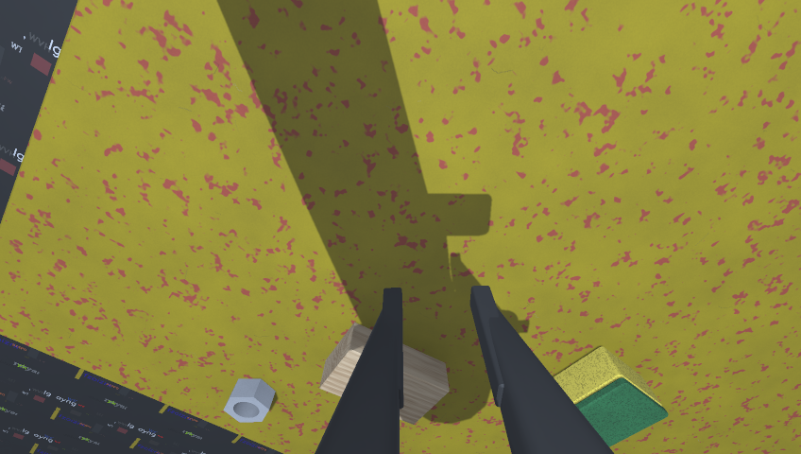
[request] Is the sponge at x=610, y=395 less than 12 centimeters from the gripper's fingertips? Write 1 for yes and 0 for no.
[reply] 0
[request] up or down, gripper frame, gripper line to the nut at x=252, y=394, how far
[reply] 17.3 centimeters down.
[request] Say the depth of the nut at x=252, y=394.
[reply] ~27.6 centimeters.
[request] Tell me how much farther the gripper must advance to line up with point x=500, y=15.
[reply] ~10.4 centimeters.
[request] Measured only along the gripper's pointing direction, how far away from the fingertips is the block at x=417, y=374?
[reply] ~7.7 centimeters.
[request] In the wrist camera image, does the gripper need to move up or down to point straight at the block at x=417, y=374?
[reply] Down.
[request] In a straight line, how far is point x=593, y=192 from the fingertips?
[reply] ~14.7 centimeters.
